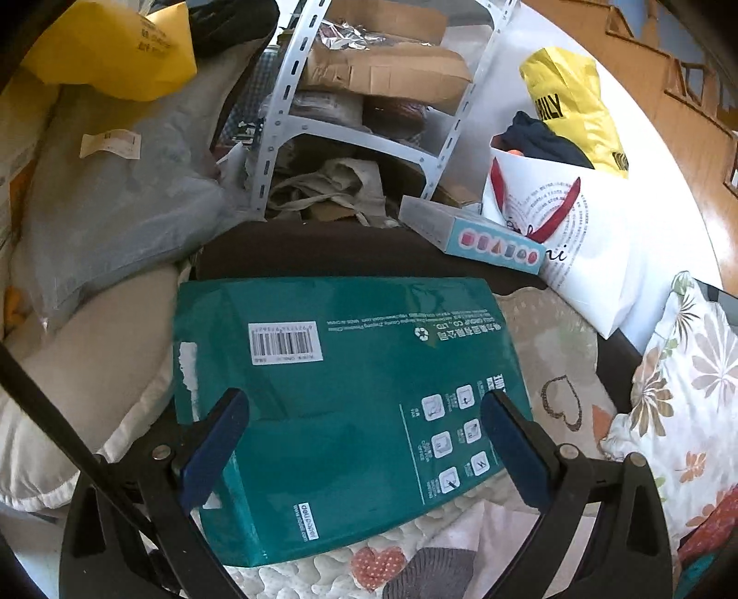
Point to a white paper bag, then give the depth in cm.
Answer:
[577,240], 39.4 cm

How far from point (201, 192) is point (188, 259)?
0.08 meters

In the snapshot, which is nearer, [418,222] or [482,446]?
[482,446]

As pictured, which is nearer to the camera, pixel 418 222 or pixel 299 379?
pixel 299 379

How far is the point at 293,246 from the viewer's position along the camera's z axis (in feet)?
1.00

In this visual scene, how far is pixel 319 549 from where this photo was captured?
0.15 m

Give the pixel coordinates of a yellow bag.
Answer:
(572,106)

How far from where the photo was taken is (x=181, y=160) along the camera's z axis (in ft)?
0.85

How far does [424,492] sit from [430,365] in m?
0.11

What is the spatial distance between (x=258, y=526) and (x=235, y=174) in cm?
105.6

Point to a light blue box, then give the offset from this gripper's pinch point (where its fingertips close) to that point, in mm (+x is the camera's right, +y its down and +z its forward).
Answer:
(475,231), offset (162, -149, 253)

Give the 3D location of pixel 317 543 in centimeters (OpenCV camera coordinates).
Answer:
(-3.4, 16.7, 14.8)

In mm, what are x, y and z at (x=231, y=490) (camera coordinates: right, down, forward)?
(-90, 122, 145)

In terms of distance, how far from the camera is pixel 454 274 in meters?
0.37

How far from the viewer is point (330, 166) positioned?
0.56 m

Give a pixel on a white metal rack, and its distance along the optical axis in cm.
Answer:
[282,106], 38.1 cm

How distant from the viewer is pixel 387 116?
0.53 m

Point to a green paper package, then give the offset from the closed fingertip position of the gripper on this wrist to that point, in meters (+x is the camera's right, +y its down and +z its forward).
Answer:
(351,392), offset (-0.010, 0.028, 0.076)

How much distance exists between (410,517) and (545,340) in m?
0.41

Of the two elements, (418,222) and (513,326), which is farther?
(418,222)

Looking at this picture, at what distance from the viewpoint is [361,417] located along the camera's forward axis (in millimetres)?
200

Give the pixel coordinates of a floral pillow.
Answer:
(683, 392)

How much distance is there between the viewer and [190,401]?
0.15m
